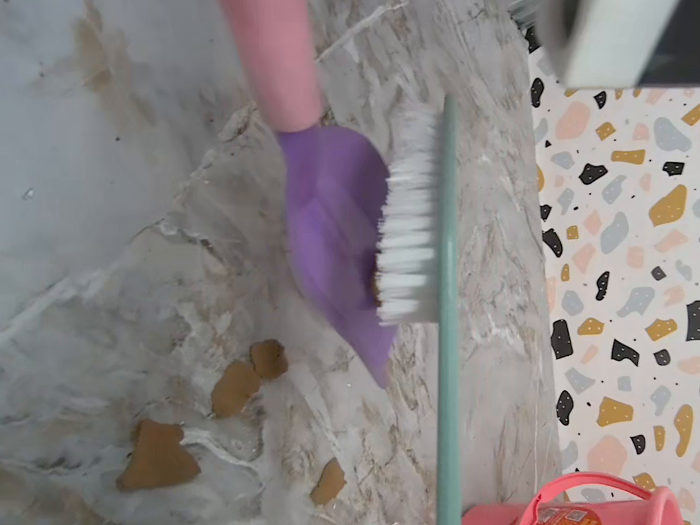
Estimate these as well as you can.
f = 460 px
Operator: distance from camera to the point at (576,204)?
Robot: 696 millimeters
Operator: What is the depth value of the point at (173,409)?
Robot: 250 millimeters
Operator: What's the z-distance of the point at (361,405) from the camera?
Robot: 343 millimeters
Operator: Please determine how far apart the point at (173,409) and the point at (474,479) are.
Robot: 311 millimeters
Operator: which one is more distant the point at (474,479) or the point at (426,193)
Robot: The point at (474,479)
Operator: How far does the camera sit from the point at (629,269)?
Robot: 627 millimeters
